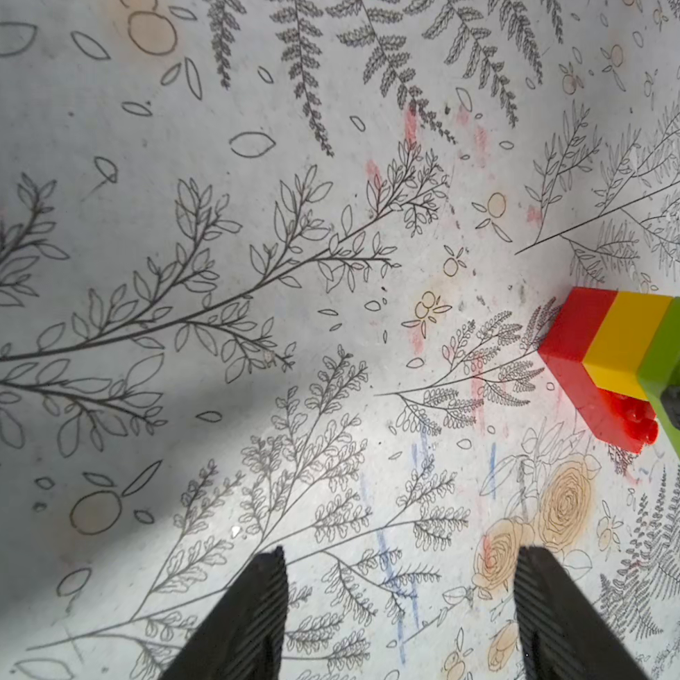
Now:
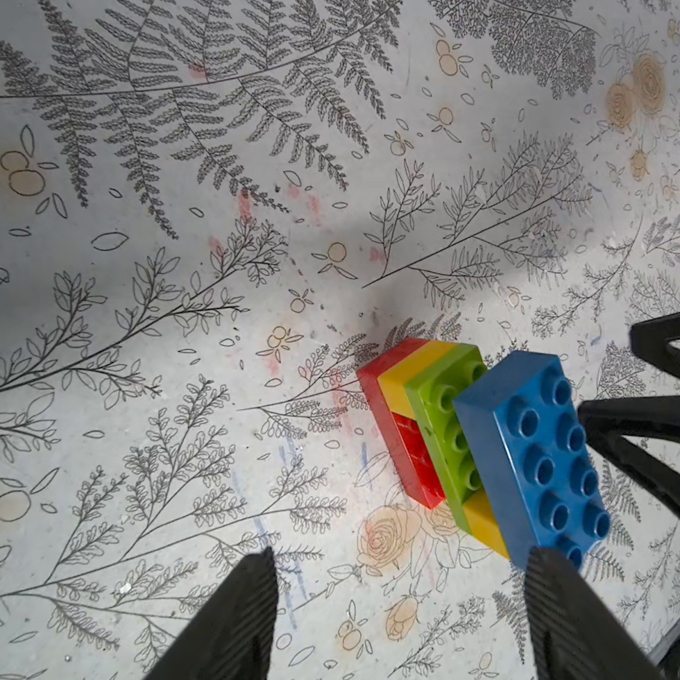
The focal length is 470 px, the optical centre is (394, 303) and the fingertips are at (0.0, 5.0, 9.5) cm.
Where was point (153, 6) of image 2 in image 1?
out of view
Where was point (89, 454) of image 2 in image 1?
[200, 443]
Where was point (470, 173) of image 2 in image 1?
[628, 132]
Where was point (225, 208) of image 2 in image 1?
[390, 124]
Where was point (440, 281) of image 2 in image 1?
[585, 257]
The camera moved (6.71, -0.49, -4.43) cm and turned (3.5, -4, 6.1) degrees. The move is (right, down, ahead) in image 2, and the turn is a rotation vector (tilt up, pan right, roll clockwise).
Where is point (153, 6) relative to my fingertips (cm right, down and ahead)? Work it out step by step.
Match in image 1: out of view, so can't triangulate
Estimated depth ≈ 16.4 cm
Right of the camera ≈ -8.4 cm
Down from the camera ≈ -9.7 cm
Offset = (right, down, depth) - fingertips = (-8.4, -9.7, 16.4) - (0.0, 5.0, 9.5) = (-8.4, -14.7, 6.9) cm
Between the fingers? no
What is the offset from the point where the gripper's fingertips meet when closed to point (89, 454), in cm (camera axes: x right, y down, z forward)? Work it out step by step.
Match in image 1: (200, 443)
Lens distortion: small
Corrected for the turn = (200, 443) rotated by (-3.5, 4, -6.1) degrees = (251, 489)
Parallax in x = 251 - 89 = 162 px
Pixels from centre = 251 - 394 = -143 px
Depth = (focal length * move right - pixels from centre * move ahead) / parallax = (470 * 6.71 - (-143) * (-4.43)) / 162 = (3153.7 - 633.49) / 162 = 2520.21 / 162 = 15.6 cm
Right of the camera ≈ -10.2 cm
Down from the camera ≈ 4.7 cm
Offset = (right, down, depth) - fingertips = (-10.2, 4.7, 15.6) - (0.0, 5.0, 9.5) = (-10.2, -0.3, 6.1) cm
Between the fingers? no
